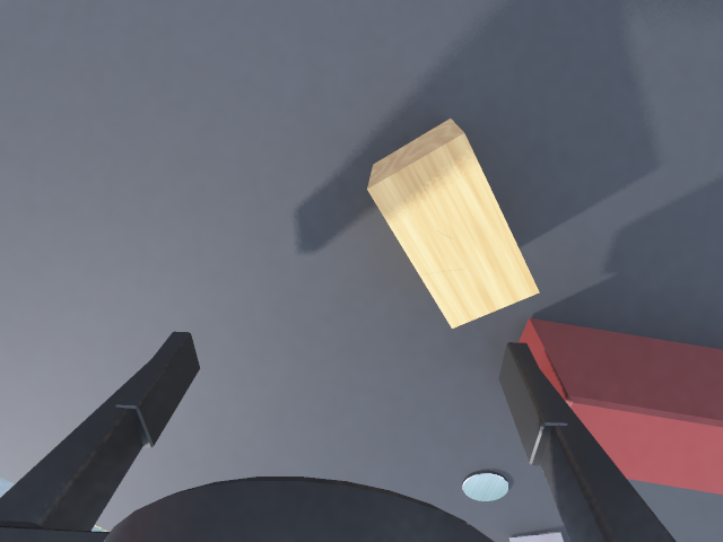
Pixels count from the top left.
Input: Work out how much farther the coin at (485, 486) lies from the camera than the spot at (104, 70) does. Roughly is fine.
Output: around 8 cm
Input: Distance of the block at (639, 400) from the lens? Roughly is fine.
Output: around 12 cm
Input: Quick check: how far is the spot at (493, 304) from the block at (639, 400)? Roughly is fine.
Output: around 5 cm
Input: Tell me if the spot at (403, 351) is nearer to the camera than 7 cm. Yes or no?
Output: no
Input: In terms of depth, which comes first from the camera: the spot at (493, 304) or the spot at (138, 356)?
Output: the spot at (493, 304)
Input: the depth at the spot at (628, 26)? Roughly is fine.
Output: around 10 cm
